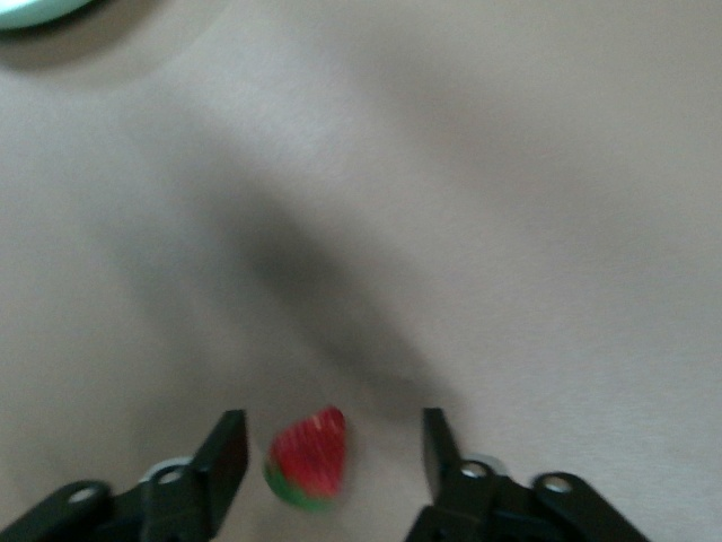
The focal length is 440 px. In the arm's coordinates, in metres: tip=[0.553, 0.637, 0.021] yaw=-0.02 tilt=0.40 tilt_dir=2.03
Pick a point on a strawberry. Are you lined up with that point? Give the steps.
Strawberry: pixel (307, 454)
Where the gripper would land: (338, 430)
Gap right in the picture ≈ -0.010 m
Gap up in the picture ≈ -0.008 m
Picture right, in the arm's axes = (cos(yaw), sin(yaw)) = (cos(-0.02), sin(-0.02)) = (1.000, -0.020)
Picture up, in the arm's axes = (-sin(yaw), cos(yaw)) = (0.020, 1.000)
Move = gap right * picture right + gap up * picture up = -0.010 * (1.000, -0.020) + (-0.008) * (0.020, 1.000) = (-0.010, -0.008) m
New position = tip + move = (0.553, 0.637) + (-0.010, -0.008) = (0.543, 0.629) m
Length of the move = sqrt((-0.010)^2 + (-0.008)^2) = 0.013 m
Lined up (within 0.02 m)? 0.013 < 0.02, so yes
